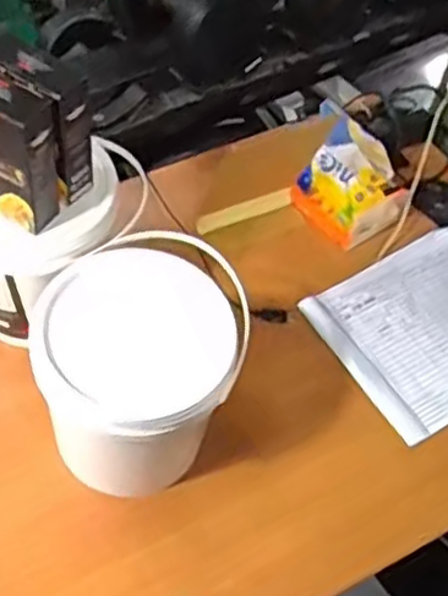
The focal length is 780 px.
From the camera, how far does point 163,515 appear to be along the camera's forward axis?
856mm

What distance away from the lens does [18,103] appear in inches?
27.01

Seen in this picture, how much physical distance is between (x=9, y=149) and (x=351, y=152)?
56.8 centimetres

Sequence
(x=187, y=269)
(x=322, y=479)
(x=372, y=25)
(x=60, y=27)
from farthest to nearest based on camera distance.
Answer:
(x=60, y=27), (x=372, y=25), (x=322, y=479), (x=187, y=269)

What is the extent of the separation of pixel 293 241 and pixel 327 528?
42.0 cm

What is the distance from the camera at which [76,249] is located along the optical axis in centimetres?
82.5

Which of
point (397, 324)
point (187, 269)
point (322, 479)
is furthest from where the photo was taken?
point (397, 324)

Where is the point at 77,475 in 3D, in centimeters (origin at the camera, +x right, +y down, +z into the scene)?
(-15.5, 18.5, 81.7)

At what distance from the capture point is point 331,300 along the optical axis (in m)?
1.052

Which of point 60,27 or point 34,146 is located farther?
point 60,27

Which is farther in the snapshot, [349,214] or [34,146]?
[349,214]

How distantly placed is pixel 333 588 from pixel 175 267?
37.5 cm

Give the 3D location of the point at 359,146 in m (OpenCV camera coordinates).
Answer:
(0.190, -0.218, 1.135)

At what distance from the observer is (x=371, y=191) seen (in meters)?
1.101

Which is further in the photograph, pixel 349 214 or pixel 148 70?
pixel 148 70

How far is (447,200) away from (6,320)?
27.02 inches

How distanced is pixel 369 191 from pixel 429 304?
0.563ft

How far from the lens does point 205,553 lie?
842mm

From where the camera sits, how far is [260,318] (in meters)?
1.025

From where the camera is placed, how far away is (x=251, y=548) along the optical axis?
852 millimetres

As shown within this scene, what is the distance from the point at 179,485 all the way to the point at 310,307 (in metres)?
0.301

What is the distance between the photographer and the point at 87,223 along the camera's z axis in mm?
825

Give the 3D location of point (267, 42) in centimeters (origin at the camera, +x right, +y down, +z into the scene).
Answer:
(7.2, -43.5, 132.0)
